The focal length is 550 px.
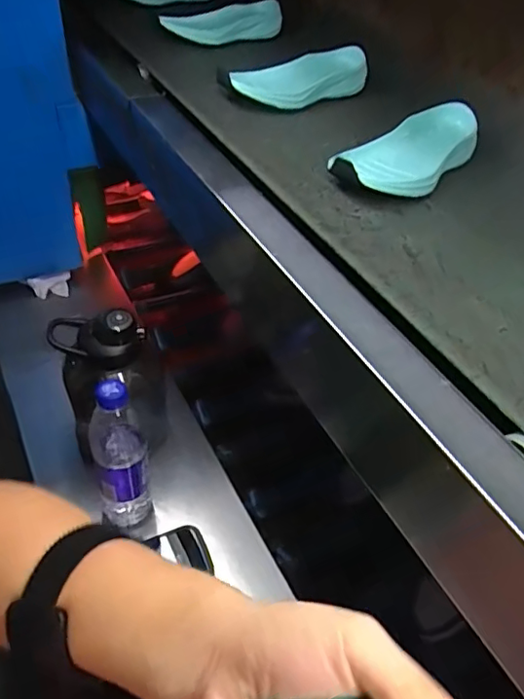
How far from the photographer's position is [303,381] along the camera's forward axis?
0.704 metres

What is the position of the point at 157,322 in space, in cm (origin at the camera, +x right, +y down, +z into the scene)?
(-21.7, -5.5, 114.9)

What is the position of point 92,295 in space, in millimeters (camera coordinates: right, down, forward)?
(-334, -106, 1092)

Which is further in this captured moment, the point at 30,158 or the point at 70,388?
the point at 30,158

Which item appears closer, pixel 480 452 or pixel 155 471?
pixel 480 452

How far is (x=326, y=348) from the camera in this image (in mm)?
671

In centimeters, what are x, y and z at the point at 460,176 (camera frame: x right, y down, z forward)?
(20.8, -18.2, 58.3)

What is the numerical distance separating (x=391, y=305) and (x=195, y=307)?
0.775 m

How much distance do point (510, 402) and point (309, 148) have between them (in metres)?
0.365

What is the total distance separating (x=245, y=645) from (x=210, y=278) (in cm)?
98.4

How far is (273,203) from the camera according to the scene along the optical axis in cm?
48.9

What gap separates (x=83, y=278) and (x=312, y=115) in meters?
0.617

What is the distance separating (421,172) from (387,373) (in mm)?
252

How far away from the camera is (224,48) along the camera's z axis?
0.809 metres

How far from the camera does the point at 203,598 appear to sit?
0.765 ft

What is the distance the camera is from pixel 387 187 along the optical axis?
0.507 metres

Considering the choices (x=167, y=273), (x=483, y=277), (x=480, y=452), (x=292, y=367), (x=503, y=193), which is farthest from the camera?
(x=167, y=273)

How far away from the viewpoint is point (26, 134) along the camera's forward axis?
96.3cm

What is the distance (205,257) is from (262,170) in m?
0.626

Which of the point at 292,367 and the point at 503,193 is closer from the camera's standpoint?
the point at 503,193

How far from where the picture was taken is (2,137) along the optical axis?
103.7cm

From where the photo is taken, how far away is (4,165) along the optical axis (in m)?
1.139

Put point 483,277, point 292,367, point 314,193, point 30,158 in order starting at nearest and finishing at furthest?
point 483,277
point 314,193
point 292,367
point 30,158
